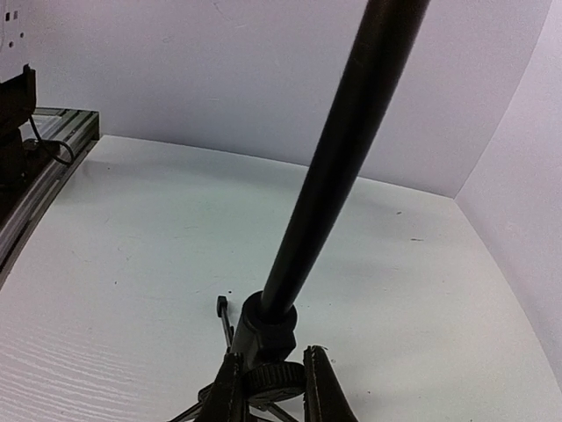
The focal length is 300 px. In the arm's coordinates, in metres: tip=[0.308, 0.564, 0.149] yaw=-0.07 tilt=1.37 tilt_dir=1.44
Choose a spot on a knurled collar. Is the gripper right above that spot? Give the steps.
Knurled collar: pixel (274, 381)
Spot straight below the gripper: (272, 365)
Gap right in the picture ≈ 0.000 m
Gap up in the picture ≈ -0.008 m
Picture right, in the arm's axes = (cos(yaw), sin(yaw)) = (cos(-0.07), sin(-0.07)) = (0.998, -0.070)
Picture up, in the arm's axes = (-sin(yaw), cos(yaw)) = (0.070, 0.998)
Move = gap right * picture right + gap up * picture up = 0.000 * (0.998, -0.070) + (-0.008) * (0.070, 0.998) = (-0.001, -0.008) m
New position = tip + move = (0.308, 0.564) + (-0.001, -0.008) = (0.307, 0.556) m
Distance to move = sqrt((-0.001)^2 + (-0.008)^2) = 0.008 m
Lined up (within 0.02 m)? 0.008 < 0.02, so yes
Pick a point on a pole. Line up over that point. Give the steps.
Pole: pixel (338, 158)
Spot straight below the gripper: (272, 365)
Gap right in the picture ≈ -0.005 m (measured parallel to the ground, though from here the point appears right of the landing spot)
Gap up in the picture ≈ 0.011 m
Picture right, in the arm's axes = (cos(yaw), sin(yaw)) = (cos(-0.07), sin(-0.07)) = (0.998, -0.070)
Picture up, in the arm's axes = (-sin(yaw), cos(yaw)) = (0.070, 0.998)
Move = gap right * picture right + gap up * picture up = -0.005 * (0.998, -0.070) + 0.011 * (0.070, 0.998) = (-0.004, 0.011) m
New position = tip + move = (0.308, 0.564) + (-0.004, 0.011) = (0.304, 0.575) m
Distance to move = sqrt((-0.004)^2 + 0.011^2) = 0.012 m
Lined up before moving (within 0.02 m)? 0.012 < 0.02, so yes
